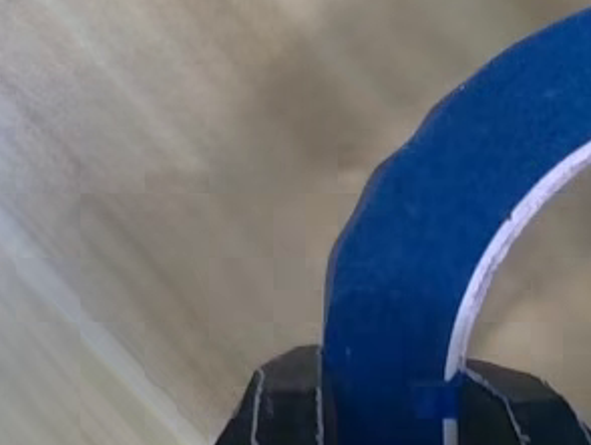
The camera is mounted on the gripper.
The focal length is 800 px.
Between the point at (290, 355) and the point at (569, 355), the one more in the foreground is the point at (290, 355).
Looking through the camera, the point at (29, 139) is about 138 mm away.
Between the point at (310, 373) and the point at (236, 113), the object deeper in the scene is the point at (236, 113).
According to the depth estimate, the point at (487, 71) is 102 mm from the camera.
